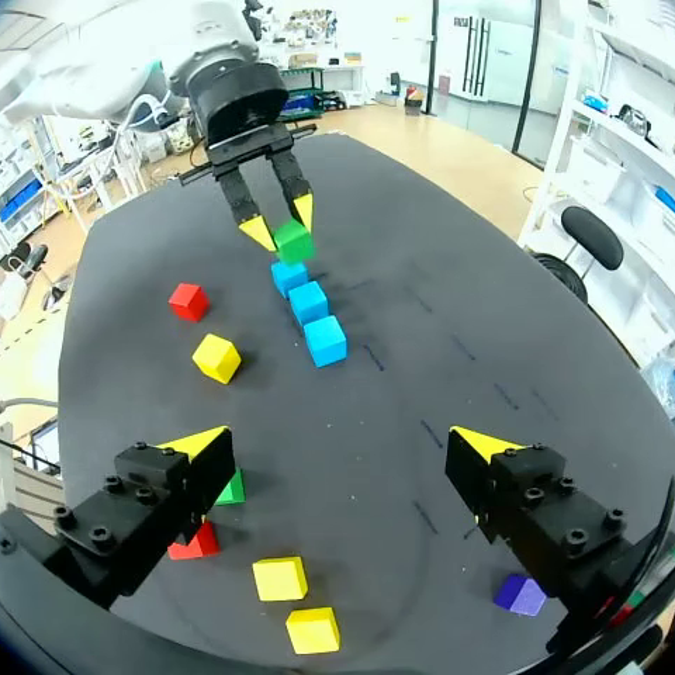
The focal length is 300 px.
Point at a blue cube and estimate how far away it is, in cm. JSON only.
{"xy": [328, 343], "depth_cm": 25.2}
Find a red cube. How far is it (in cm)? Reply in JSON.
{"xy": [190, 303], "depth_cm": 28.6}
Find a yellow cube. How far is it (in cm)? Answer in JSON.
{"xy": [272, 573], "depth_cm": 14.1}
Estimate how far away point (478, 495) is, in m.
0.076
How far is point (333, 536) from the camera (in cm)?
18.3
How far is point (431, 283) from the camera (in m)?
0.336
